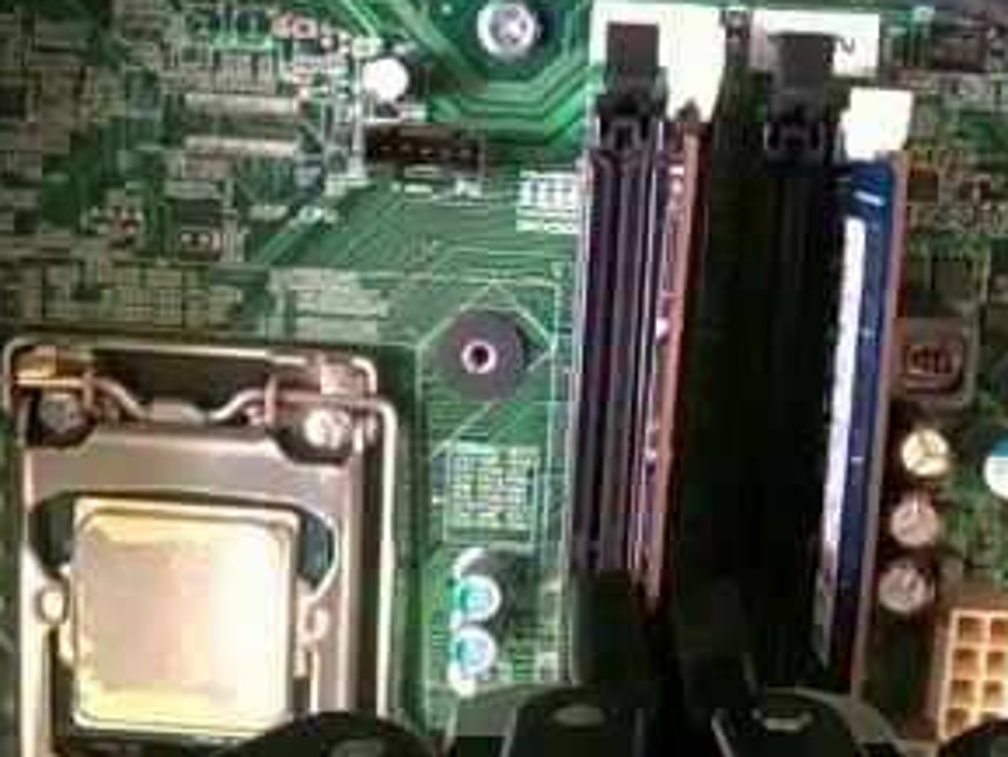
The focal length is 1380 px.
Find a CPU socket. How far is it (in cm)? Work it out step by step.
Location: (207, 493)
Opposite edges: (19, 572), (392, 572)
Apparent span = 392 - 19 = 373 px
Actual span ~ 5.0 cm
Depth = focal length * actual span / apparent span = 1380 * 5.0 / 373 = 18.5 cm
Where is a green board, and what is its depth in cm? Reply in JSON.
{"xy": [120, 148], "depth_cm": 18.1}
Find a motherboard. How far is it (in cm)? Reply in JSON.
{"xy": [5, 381], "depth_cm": 18.0}
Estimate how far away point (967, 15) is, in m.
0.176
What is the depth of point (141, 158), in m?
0.181
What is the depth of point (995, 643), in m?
0.176
